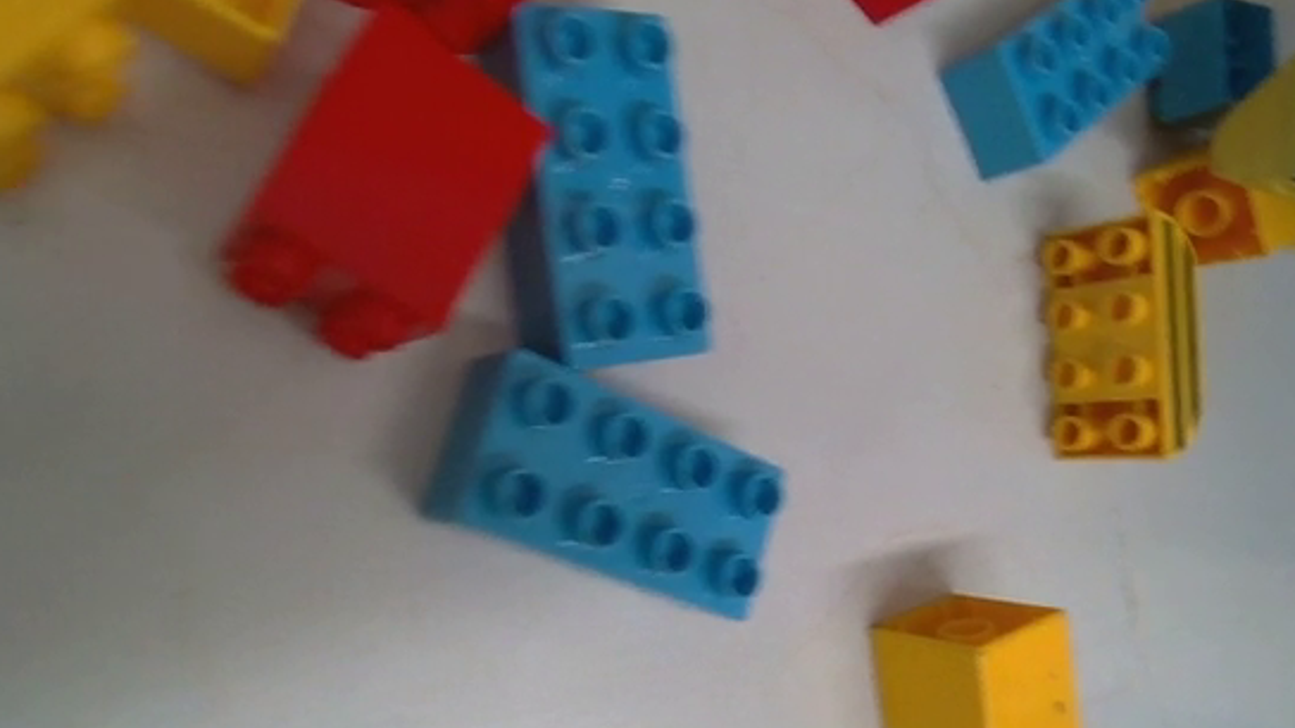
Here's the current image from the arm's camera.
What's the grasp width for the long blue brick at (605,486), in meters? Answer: 0.030 m
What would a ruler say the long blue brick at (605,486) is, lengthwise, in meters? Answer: 0.065 m
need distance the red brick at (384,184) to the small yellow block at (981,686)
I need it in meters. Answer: 0.157 m
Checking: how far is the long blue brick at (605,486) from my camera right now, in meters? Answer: 0.164 m
